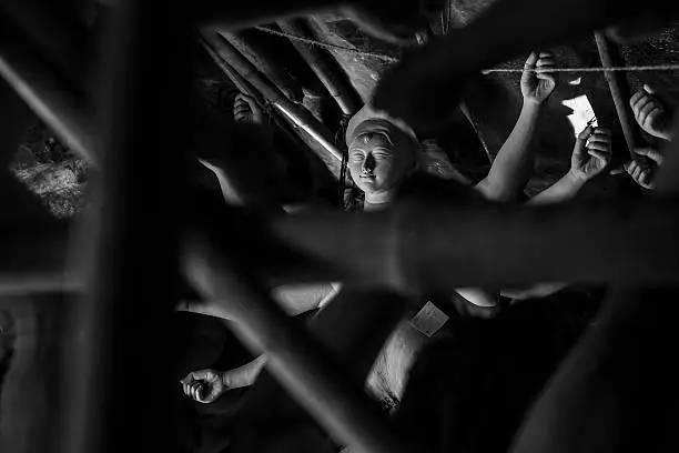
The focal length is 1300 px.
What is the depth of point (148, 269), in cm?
244.2
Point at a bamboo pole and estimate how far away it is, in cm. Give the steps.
Location: (277, 100)
Endpoints: (203, 29), (341, 161)
Size in the image = sqrt((341 - 203)^2 + (161 - 29)^2) = 191 px
Physical size ≈ 72.9 cm
Depth = focal length * physical size / size in the image = 1300 * 72.9 / 191 = 496.2 cm
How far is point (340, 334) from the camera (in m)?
3.82
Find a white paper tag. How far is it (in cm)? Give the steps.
Location: (429, 320)
Endpoints: (413, 325), (446, 314)
Size in the image = sqrt((446 - 413)^2 + (325 - 314)^2) = 35 px
Physical size ≈ 11.4 cm
Depth = focal length * physical size / size in the image = 1300 * 11.4 / 35 = 423.4 cm
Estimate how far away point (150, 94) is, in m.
2.46
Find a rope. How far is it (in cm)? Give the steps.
Location: (328, 44)
Endpoints: (255, 28), (397, 60)
Size in the image = sqrt((397 - 255)^2 + (60 - 28)^2) = 146 px
Physical size ≈ 50.9 cm
Depth = focal length * physical size / size in the image = 1300 * 50.9 / 146 = 453.2 cm
